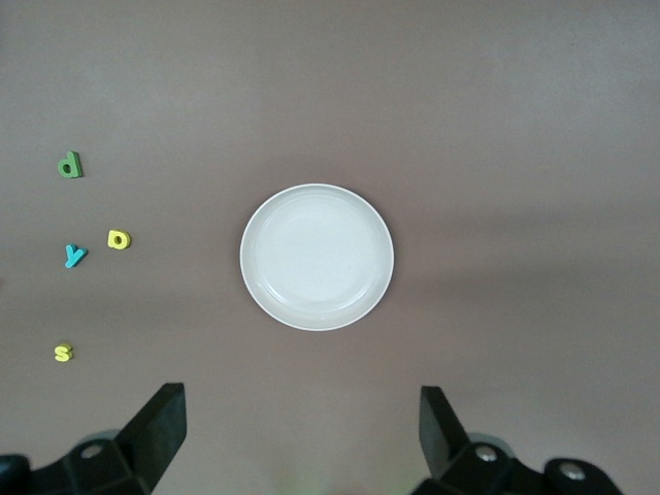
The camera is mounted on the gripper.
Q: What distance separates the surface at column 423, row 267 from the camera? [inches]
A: 21.4
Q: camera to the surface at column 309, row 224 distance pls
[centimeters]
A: 52.3
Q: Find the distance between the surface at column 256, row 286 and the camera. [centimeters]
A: 53.4
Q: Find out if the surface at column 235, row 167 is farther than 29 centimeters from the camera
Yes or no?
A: Yes.
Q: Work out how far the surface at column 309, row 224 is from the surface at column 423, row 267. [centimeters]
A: 16.5
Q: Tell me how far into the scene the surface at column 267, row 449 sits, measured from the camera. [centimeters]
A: 62.6
